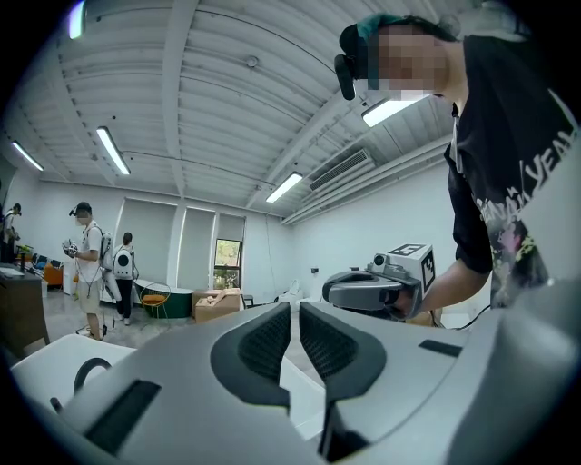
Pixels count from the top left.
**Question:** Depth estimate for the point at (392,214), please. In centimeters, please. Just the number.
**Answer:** 213.4

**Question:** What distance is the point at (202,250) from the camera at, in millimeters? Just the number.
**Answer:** 3260

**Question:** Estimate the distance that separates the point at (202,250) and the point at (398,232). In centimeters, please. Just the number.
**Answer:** 439.6

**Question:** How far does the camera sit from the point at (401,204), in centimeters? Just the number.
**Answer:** 200.0

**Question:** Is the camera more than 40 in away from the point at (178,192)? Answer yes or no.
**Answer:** Yes.

